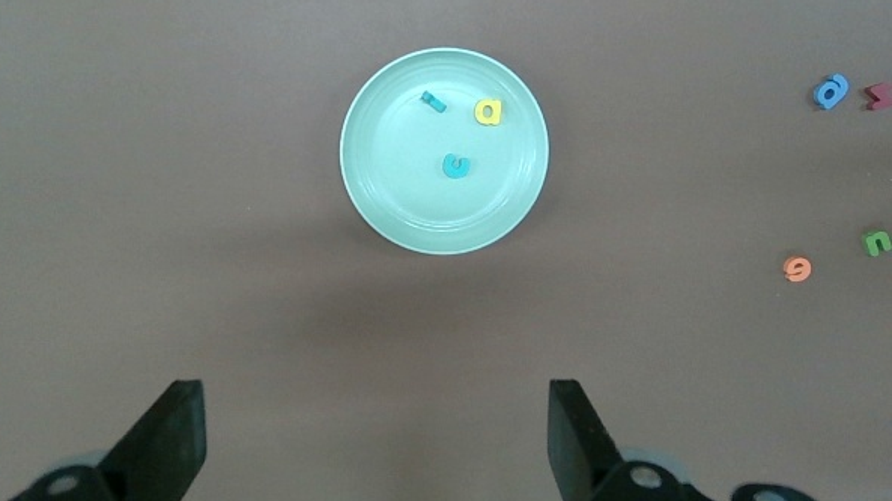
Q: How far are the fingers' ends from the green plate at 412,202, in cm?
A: The distance separating the green plate at 412,202 from the fingertips is 41.2 centimeters.
